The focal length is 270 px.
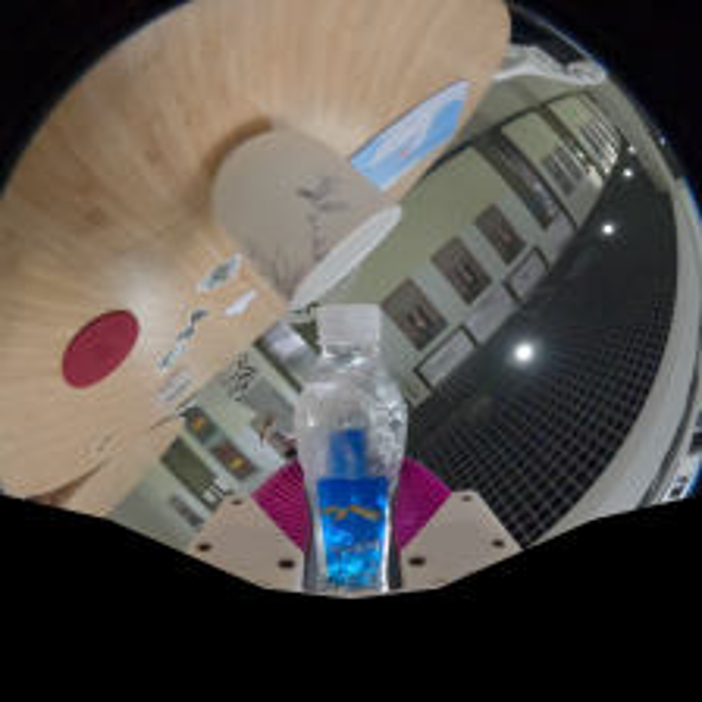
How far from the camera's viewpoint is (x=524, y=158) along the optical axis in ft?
9.490

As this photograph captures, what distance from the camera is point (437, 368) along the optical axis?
3.852 metres

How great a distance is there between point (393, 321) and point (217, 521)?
379.1 centimetres

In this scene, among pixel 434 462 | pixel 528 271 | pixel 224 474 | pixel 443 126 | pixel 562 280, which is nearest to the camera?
pixel 443 126

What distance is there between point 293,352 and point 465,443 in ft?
8.856

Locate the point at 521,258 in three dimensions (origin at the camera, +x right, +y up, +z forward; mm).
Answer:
(2714, 1456, 3580)

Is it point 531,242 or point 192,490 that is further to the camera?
point 192,490

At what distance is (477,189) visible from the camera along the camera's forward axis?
3465mm

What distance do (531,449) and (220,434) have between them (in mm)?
4395

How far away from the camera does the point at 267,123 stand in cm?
14.9

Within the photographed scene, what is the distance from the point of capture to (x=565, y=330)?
2254 mm

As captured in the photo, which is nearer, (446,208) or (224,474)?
(446,208)

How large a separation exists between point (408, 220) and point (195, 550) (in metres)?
4.112

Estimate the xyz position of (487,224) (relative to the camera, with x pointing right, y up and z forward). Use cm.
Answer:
(209.7, 194.3, 353.8)

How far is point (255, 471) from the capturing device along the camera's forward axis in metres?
4.185

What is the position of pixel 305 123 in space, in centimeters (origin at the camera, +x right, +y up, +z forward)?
(-4.1, 20.2, 17.8)

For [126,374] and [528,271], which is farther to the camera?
[528,271]

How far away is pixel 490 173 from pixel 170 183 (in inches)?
195.12

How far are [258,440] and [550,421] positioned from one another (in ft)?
13.152

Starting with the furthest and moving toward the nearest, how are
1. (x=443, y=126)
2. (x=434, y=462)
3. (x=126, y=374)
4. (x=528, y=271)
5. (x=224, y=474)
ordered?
1. (x=224, y=474)
2. (x=528, y=271)
3. (x=434, y=462)
4. (x=443, y=126)
5. (x=126, y=374)

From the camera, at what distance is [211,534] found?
7.0 centimetres

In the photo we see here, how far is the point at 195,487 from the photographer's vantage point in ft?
14.106

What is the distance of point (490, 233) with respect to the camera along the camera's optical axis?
3557mm
